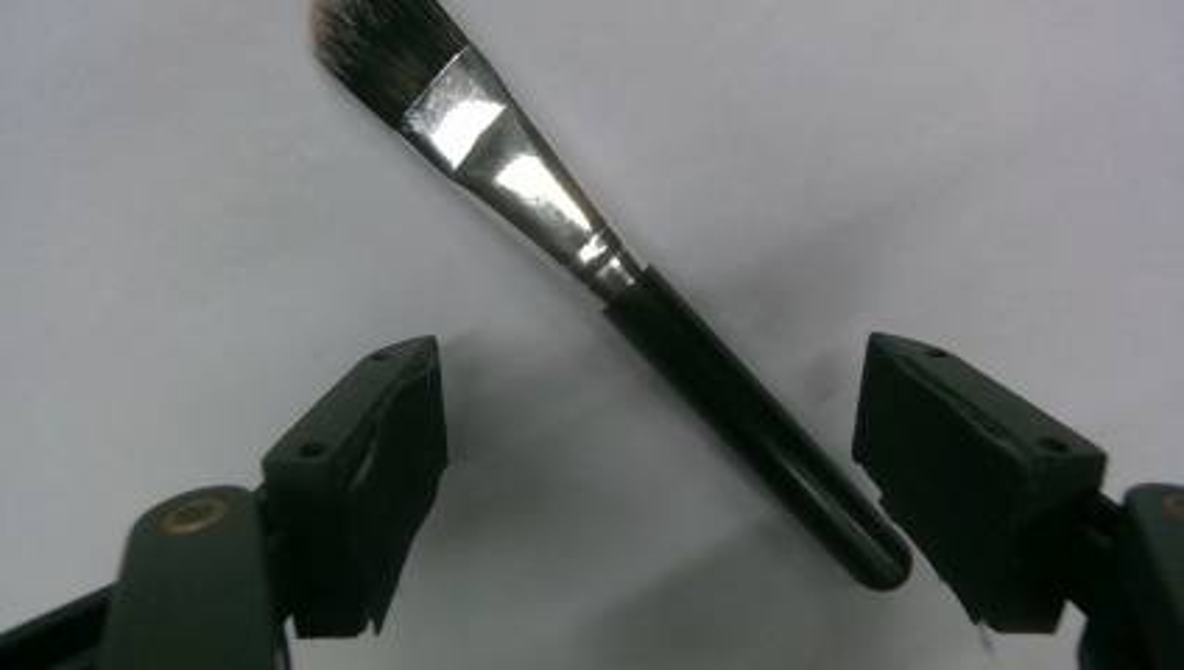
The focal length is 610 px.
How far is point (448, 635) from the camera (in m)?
0.118
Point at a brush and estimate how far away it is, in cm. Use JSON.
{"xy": [392, 48], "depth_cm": 9.8}
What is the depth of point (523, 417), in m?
0.113
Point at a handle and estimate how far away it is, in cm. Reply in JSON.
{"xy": [668, 333], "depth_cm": 10.4}
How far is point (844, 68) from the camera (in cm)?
10.9
